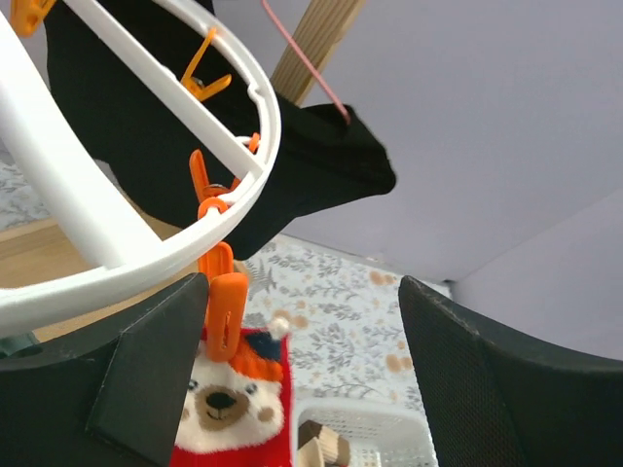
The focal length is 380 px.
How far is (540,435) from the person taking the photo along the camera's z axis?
61 millimetres

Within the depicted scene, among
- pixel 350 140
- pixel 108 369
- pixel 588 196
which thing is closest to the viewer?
pixel 108 369

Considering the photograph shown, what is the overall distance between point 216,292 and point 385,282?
0.80m

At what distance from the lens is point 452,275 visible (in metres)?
1.04

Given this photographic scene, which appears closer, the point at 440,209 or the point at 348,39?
the point at 348,39

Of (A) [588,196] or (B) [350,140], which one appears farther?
(A) [588,196]

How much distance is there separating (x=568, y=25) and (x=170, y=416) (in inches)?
25.97

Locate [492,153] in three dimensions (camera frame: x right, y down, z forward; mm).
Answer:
(343, -153, 690)

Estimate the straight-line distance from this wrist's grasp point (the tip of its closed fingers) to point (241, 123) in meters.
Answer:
0.26

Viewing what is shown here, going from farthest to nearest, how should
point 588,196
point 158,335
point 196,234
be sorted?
point 588,196
point 196,234
point 158,335

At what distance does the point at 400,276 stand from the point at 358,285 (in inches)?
5.84

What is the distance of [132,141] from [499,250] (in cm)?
86.7

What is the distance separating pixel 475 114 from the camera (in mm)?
623

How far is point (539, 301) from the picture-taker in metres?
0.85

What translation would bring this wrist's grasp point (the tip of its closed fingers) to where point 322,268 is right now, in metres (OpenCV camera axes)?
(0.043, 0.050, 0.693)

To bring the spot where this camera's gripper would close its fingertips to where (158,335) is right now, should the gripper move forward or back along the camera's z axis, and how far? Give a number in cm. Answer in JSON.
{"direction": "back", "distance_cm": 4.6}

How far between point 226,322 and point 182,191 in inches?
12.73

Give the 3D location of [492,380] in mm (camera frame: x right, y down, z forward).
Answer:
(37, 28, 74)

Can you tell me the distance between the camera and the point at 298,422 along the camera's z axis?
1.750ft

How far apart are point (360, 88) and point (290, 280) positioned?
390mm

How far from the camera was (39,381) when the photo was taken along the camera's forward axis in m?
0.06

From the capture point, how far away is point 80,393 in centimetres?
6.8

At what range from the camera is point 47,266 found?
0.56 meters

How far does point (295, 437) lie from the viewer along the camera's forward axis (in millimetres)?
500

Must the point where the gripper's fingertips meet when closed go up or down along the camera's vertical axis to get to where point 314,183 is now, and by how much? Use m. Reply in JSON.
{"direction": "up", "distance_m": 0.077}

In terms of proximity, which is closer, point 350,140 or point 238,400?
point 238,400

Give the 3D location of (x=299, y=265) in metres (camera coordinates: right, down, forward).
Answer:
(-0.010, 0.059, 0.812)
